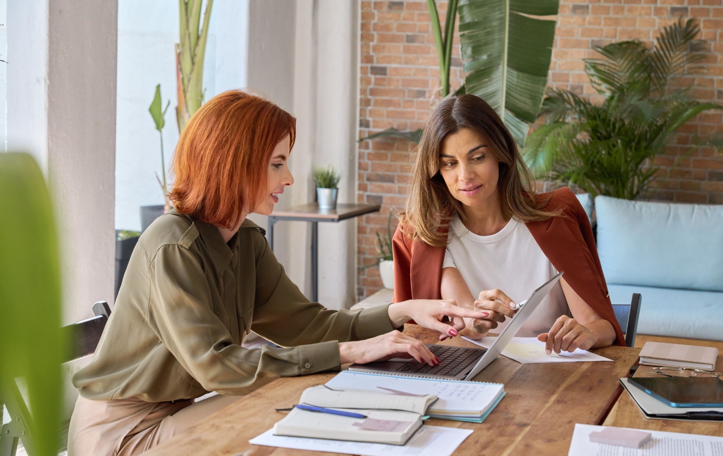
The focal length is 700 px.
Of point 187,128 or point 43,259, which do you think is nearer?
point 43,259

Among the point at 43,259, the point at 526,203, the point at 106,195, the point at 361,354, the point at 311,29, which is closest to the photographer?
the point at 43,259

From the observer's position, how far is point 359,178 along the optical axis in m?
5.43

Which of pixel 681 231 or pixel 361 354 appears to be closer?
pixel 361 354

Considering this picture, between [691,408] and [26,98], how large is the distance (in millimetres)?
2261

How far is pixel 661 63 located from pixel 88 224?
12.6ft

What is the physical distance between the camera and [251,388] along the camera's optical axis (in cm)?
132

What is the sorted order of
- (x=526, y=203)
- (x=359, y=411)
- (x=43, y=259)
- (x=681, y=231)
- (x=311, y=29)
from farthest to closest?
(x=311, y=29) > (x=681, y=231) > (x=526, y=203) > (x=359, y=411) > (x=43, y=259)

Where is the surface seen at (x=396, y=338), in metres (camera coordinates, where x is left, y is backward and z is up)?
(-0.07, -1.40, -0.22)

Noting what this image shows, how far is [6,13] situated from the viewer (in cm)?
245

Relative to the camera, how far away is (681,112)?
440 centimetres

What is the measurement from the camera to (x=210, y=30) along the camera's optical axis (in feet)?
17.9

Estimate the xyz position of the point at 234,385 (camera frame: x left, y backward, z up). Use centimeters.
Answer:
(24, -131, -30)

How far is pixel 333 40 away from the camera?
5.06 meters

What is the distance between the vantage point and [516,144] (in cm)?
216

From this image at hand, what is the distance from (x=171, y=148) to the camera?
542 cm

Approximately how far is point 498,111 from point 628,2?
210 cm

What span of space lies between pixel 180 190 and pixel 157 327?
0.32 metres

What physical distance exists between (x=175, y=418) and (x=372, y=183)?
4.04m

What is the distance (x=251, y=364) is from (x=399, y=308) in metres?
0.49

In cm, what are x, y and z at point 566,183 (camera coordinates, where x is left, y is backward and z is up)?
(-144, -491, 31)

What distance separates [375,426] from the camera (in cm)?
104

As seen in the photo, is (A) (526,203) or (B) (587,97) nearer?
(A) (526,203)
